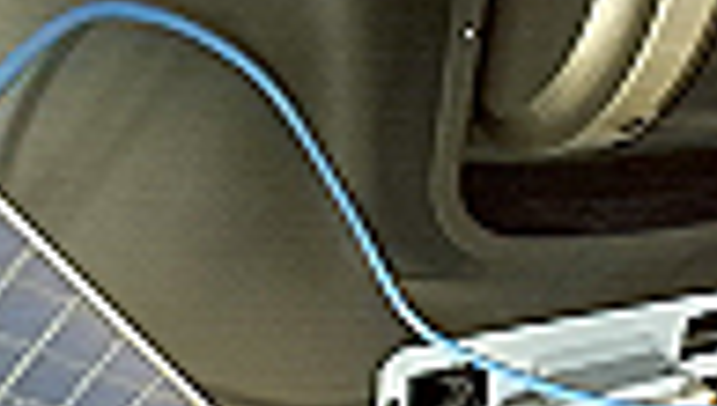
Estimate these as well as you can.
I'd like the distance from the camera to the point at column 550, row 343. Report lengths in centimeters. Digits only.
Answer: 29
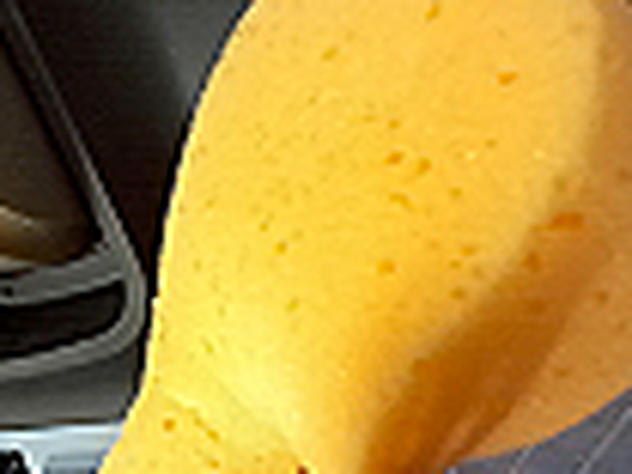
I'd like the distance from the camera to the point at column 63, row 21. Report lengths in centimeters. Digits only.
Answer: 19
